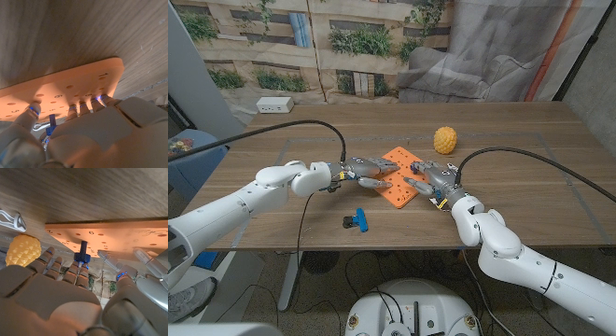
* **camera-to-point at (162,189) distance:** 9.6 centimeters
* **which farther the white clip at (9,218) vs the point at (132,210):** the white clip at (9,218)
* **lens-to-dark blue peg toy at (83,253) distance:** 18.4 centimeters
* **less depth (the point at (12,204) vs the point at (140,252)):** the point at (12,204)
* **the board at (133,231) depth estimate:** 14.7 centimeters
